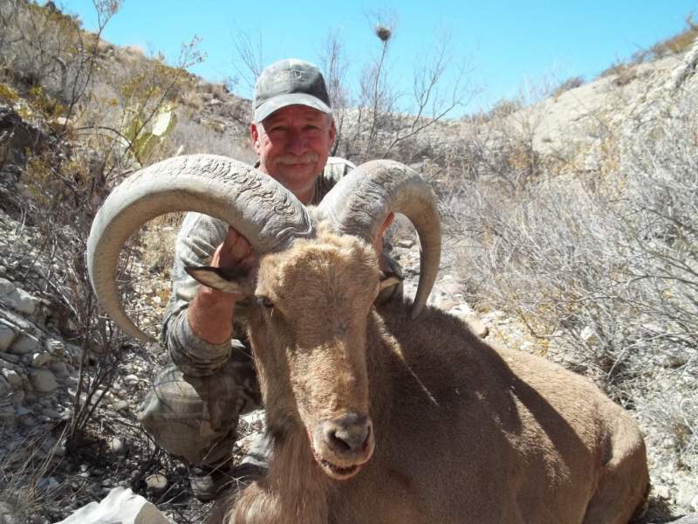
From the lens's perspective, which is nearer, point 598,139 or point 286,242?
point 286,242

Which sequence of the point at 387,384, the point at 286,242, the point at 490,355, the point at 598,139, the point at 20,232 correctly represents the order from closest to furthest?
the point at 286,242
the point at 387,384
the point at 490,355
the point at 20,232
the point at 598,139

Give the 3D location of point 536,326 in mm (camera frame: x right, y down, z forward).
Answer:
(1928, 661, 6586)

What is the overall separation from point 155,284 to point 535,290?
4205 millimetres

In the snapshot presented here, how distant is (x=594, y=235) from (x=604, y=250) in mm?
298

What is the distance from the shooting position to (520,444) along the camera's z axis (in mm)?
3730

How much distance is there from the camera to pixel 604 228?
6.78 meters

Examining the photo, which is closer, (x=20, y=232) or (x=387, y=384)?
(x=387, y=384)

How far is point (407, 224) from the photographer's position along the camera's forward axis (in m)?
11.2

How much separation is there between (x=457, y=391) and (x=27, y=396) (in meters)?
3.16

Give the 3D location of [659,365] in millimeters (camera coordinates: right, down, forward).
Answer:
(2548, 849, 5250)

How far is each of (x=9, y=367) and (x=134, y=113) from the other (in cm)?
515

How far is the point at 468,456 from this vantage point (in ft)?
11.3

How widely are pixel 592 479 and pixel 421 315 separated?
1.56 m

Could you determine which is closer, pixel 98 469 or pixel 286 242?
pixel 286 242

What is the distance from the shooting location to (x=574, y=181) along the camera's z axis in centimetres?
1096

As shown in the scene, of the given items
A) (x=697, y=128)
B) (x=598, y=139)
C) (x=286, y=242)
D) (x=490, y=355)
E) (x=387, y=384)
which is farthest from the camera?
(x=598, y=139)

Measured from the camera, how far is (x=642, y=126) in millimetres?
10617

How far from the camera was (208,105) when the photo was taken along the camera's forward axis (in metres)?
24.5

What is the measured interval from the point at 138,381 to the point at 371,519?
2.93m

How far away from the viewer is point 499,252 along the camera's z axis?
8.38 m

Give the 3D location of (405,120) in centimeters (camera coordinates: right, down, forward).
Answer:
(140, -351, 1584)

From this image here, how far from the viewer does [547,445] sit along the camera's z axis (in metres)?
3.87
